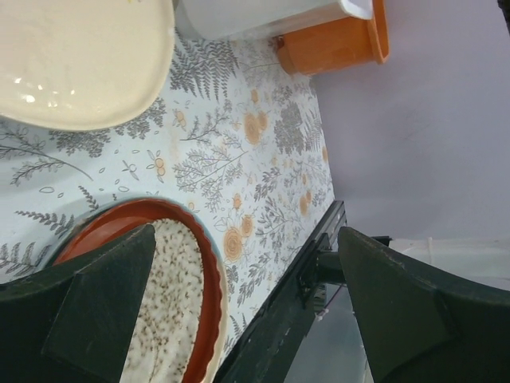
1. Work out how far left or right the cream plate @ <85, 64> is from the claw.
A) 98 mm right B) 98 mm left
B
2. How far is the speckled dish @ <130, 215> laterally from where the fingertips are?
A) 88 mm right B) 88 mm left
B
3. What forward advance puts the fingertips level with the cream plate @ <85, 64>?
A) 52 mm B) 28 mm C) 98 mm
C
4. If we only count the gripper's forward direction, how far is the speckled dish @ <130, 215> from the fingertips?
A) 36 mm B) 55 mm
B
